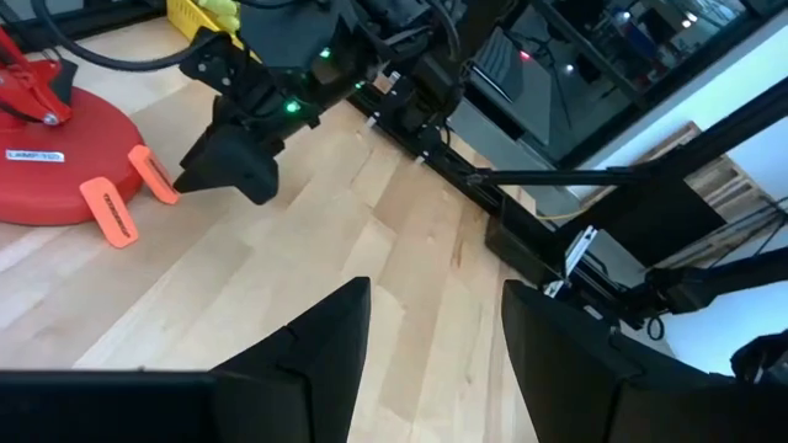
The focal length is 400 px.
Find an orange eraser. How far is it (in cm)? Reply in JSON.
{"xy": [100, 191], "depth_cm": 32.1}
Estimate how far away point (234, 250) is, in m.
0.40
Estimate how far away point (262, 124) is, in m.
0.35
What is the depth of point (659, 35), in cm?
307.6
